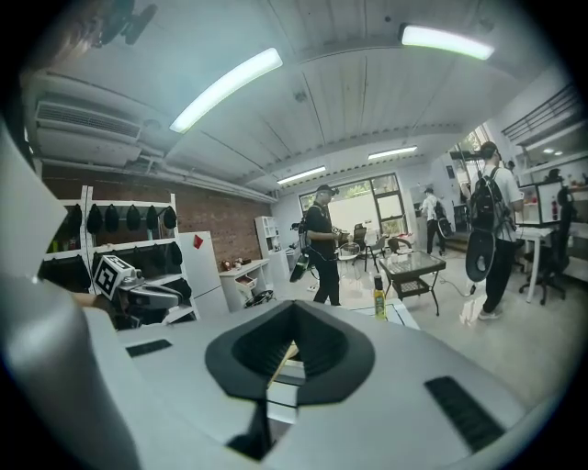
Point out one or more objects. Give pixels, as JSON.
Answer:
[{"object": "handle", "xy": [283, 359]}]

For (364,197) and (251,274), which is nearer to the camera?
(251,274)

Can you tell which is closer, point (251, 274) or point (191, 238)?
point (191, 238)

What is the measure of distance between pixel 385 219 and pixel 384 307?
4372mm

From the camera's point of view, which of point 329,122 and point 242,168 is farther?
point 242,168

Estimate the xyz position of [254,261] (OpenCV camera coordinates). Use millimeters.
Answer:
(-994, 696, 3354)

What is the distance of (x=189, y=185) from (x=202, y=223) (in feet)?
2.545

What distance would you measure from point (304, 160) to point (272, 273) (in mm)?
2985

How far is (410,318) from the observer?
433 millimetres

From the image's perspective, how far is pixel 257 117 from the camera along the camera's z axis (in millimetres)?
1556

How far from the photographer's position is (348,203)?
436.7 cm

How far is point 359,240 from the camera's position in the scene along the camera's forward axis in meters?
3.825

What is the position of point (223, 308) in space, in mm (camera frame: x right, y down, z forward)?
(-1078, 1149, 1821)

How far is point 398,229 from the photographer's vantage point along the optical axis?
385.5cm

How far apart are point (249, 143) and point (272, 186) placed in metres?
2.325

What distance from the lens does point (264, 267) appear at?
125.06 inches

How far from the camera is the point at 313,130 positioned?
6.739 feet

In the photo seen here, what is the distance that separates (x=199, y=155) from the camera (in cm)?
195.0
